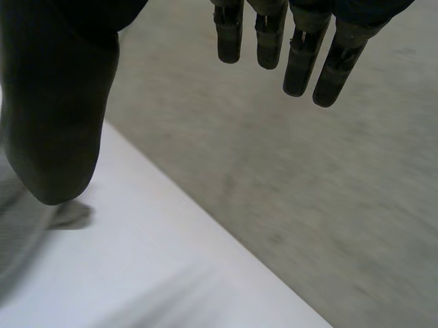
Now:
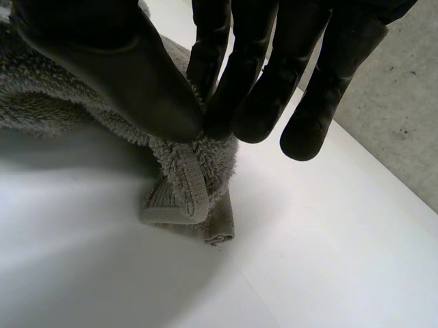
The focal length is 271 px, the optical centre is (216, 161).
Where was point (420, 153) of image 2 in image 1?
[291, 255]
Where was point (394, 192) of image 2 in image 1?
[273, 298]
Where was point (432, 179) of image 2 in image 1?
[303, 277]
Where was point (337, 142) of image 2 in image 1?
[222, 257]
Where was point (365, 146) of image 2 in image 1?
[250, 250]
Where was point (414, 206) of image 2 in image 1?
[290, 308]
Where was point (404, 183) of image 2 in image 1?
[285, 282]
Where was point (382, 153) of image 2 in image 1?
[264, 256]
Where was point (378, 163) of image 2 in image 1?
[260, 268]
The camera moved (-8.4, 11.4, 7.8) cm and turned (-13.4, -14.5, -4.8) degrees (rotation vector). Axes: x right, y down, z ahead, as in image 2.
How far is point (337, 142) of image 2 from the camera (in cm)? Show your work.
Match in image 1: (222, 257)
Lens distortion: small
Corrected for the turn = (222, 257) rotated by (13.4, 14.5, 4.8) degrees = (285, 195)
Disparity in y = 195 − 142 = 53 px
Pixels from centre = 195 − 161 = 34 px
Depth = (focal length × move down − pixels from centre × move ahead) / disparity = (271 × 11.4 − 34 × 7.8) / 53 = (3089.4 − 265.2) / 53 = 2824.2 / 53 = 53.3 cm
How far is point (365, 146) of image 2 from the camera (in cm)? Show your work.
Match in image 1: (250, 250)
Lens distortion: small
Corrected for the turn = (250, 250) rotated by (13.4, 14.5, 4.8) degrees = (315, 192)
Disparity in x = 315 − 365 = -50 px
Pixels from centre = 315 − 216 = 99 px
Depth = (focal length × move right − pixels from centre × move ahead) / disparity = (271 × (-8.4) − 99 × 7.8) / (-50) = (-2276.4 − 772.2) / (-50) = -3048.6 / (-50) = 61.0 cm
